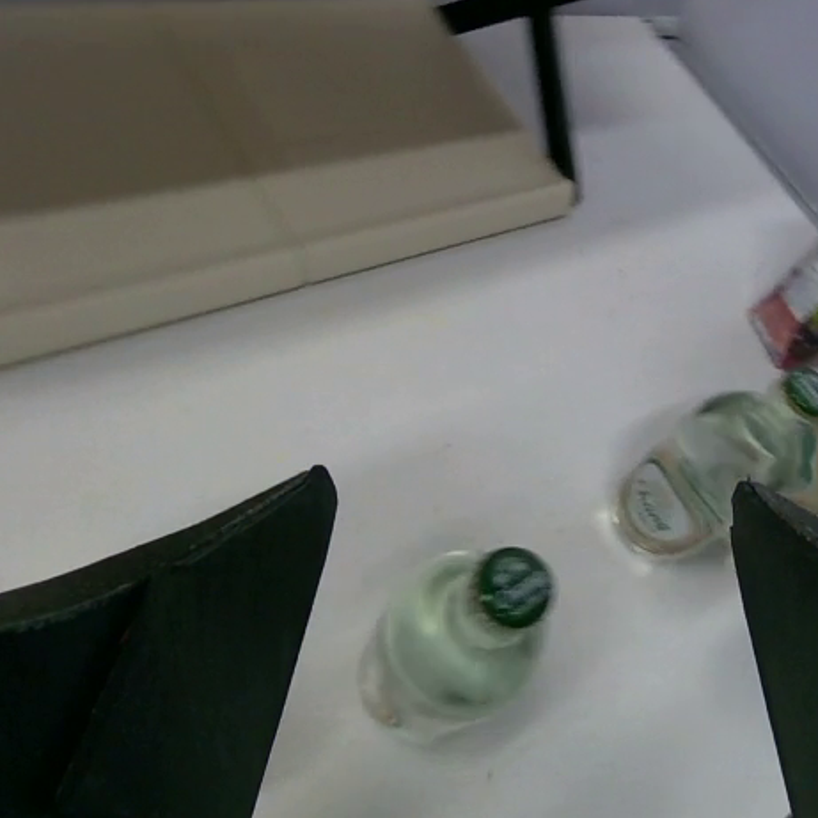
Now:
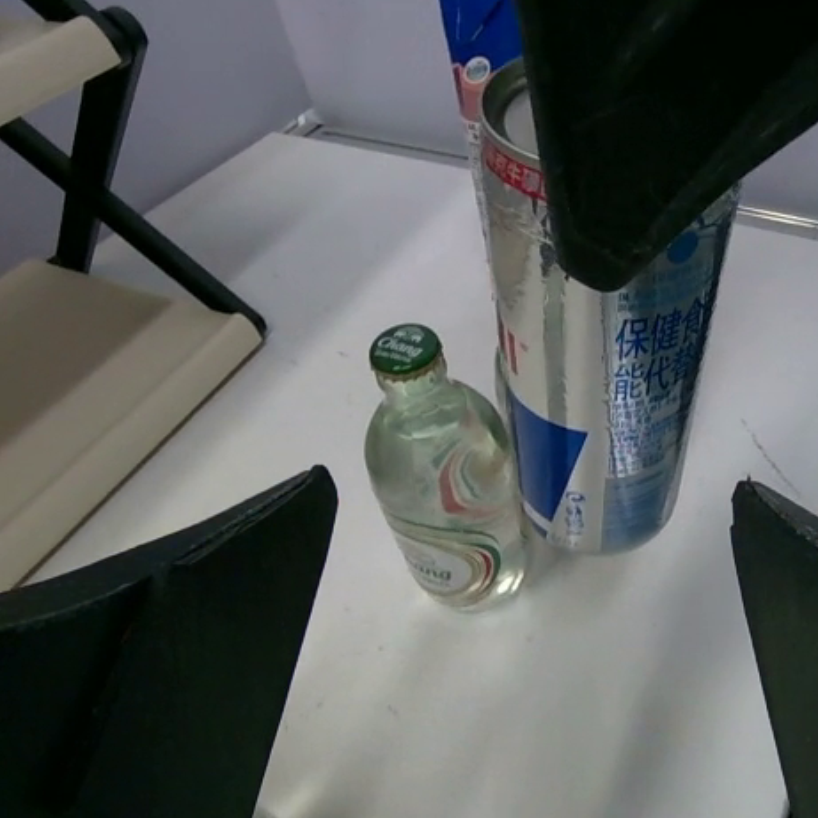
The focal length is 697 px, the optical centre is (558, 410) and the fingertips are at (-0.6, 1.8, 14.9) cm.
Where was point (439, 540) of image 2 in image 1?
[696, 510]
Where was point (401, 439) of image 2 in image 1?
[750, 440]
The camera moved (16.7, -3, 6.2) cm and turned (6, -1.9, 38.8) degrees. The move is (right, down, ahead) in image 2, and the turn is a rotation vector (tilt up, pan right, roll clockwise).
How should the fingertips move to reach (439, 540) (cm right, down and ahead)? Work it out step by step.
Same point in image 1: (696, 510)
Lens distortion: small
With the camera's turn undone = (696, 510) rotated by (-6, 1.9, -38.8) degrees = (777, 462)
Parallax in x = 777 − 439 = 338 px
Pixels from centre = 777 − 558 = 219 px
Depth = (focal length × move right − pixels from centre × move ahead) / parallax = (697 × 16.7 − 219 × 6.2) / 338 = (11639.9 − 1357.8) / 338 = 10282.1 / 338 = 30.4 cm
Right of the camera = (x − centre x) × depth / focal length = (439 − 558) × 30.4 / 697 = -5.2 cm
Down from the camera = (y − centre y) × depth / focal length = (540 − 410) × 30.4 / 697 = 5.7 cm
From the fingertips = (right, down, depth) − fingertips = (-5.2, 5.7, 30.4) − (-0.6, 1.8, 14.9) = (-4.6, 3.9, 15.5) cm
Between the fingers? no
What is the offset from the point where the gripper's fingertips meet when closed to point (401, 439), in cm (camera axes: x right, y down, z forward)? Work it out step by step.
Same point in image 1: (750, 440)
Lens distortion: small
With the camera's turn undone = (750, 440) rotated by (-6, 1.9, -38.8) degrees = (773, 372)
Parallax in x = 773 − 401 = 372 px
Pixels from centre = 773 − 558 = 215 px
Depth = (focal length × move right − pixels from centre × move ahead) / parallax = (697 × 16.7 − 215 × 6.2) / 372 = (11639.9 − 1333) / 372 = 10306.9 / 372 = 27.7 cm
Right of the camera = (x − centre x) × depth / focal length = (401 − 558) × 27.7 / 697 = -6.2 cm
Down from the camera = (y − centre y) × depth / focal length = (439 − 410) × 27.7 / 697 = 1.2 cm
From the fingertips = (right, down, depth) − fingertips = (-6.2, 1.2, 27.7) − (-0.6, 1.8, 14.9) = (-5.6, -0.6, 12.8) cm
Between the fingers? no
